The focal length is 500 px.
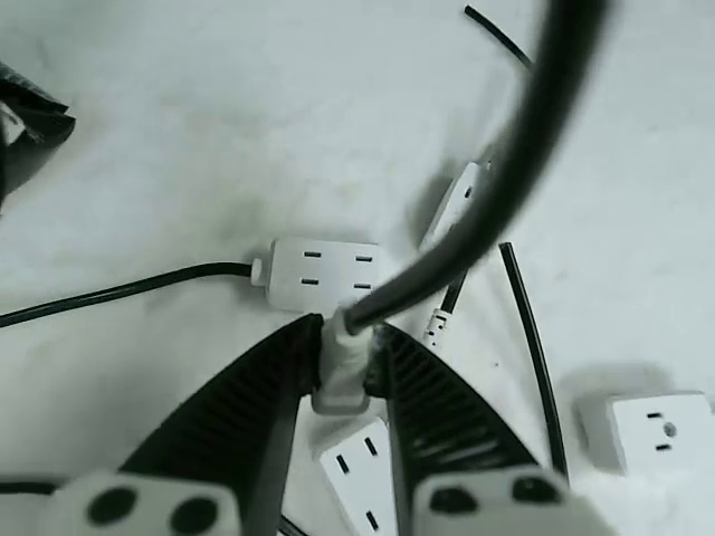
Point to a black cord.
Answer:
(491, 189)

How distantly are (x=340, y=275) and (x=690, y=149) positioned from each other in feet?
0.675

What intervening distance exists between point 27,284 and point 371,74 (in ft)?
0.633

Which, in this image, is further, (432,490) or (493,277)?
(493,277)

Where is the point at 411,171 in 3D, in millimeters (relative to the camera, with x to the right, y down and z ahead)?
(22, -49, 253)

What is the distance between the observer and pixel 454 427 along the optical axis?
94mm

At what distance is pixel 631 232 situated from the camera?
0.253m

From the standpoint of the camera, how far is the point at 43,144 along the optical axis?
211 mm

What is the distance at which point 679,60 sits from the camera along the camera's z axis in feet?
0.975

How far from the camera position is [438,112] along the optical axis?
0.878ft

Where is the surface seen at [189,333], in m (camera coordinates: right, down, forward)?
(-0.076, 0.028, 0.215)

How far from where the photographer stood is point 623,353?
23.1 centimetres

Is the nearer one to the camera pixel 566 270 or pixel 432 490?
pixel 432 490

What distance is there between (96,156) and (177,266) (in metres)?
0.069

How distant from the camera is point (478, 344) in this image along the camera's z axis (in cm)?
22.5

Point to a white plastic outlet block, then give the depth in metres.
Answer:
(318, 277), 0.228 metres

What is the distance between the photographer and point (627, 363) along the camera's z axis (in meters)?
0.229

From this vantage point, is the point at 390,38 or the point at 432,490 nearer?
the point at 432,490

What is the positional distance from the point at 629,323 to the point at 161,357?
0.210 meters
